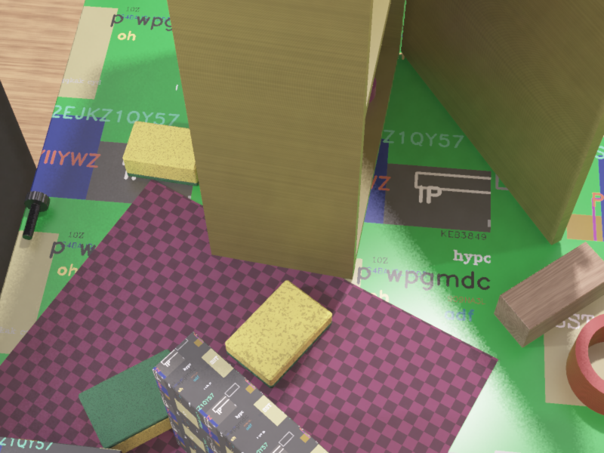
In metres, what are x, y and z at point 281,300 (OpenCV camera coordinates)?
(-0.022, 0.082, 1.131)

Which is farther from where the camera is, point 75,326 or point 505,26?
point 75,326

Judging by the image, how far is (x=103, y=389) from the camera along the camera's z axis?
1.066 meters

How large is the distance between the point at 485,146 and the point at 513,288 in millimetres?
205

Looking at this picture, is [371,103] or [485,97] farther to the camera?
[371,103]

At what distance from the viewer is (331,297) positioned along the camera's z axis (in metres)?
1.161

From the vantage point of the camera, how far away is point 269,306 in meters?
1.128

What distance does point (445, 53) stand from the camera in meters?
1.228

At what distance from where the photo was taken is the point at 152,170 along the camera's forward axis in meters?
1.230

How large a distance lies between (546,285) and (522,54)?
25.1cm

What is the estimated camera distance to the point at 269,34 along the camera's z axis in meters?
0.843

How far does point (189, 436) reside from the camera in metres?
0.990

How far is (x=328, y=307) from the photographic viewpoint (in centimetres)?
115.5

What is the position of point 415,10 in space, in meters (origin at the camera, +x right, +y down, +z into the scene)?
(0.139, -0.264, 1.253)

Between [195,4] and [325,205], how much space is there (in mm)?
293

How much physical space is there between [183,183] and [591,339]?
509mm

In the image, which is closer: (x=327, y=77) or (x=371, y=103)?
(x=327, y=77)

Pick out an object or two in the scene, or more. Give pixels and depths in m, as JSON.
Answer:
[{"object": "sponge", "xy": [127, 407], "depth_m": 1.056}]
